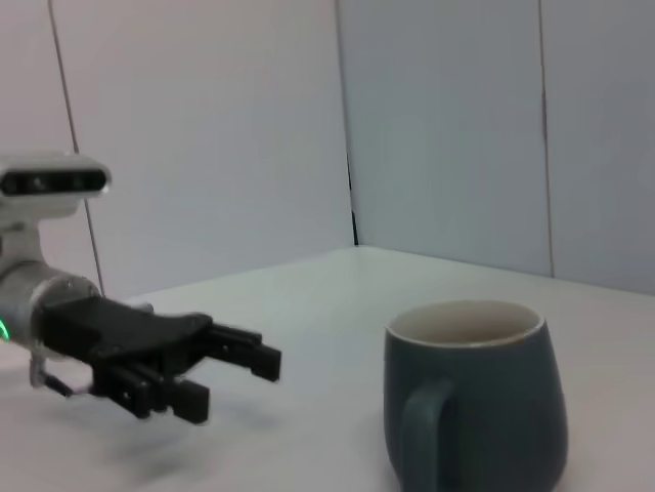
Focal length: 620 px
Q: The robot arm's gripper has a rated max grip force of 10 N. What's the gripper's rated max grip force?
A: 10 N
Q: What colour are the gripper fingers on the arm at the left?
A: The gripper fingers are black.
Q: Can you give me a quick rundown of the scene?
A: A dark mug with a pale interior stands on a white surface at the lower right. On the left, a robot arm with a black gripper and a camera-like module on top reaches in. Plain light-coloured panels with visible seams form the background.
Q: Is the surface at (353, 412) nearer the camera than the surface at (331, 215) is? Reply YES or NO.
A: YES
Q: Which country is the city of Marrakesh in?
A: Marrakesh is in Morocco.
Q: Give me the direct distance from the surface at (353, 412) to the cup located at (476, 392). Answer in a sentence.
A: Between the surface at (353, 412) and the cup located at (476, 392), the distance is 16.1 centimetres.
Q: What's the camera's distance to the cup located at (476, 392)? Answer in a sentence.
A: The estimated depth of the cup located at (476, 392) from the camera is 28.6 centimetres.
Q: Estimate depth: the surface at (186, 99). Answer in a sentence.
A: Looking through the camera, the surface at (186, 99) is about 88.7 centimetres away.
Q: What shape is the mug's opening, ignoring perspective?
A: Round
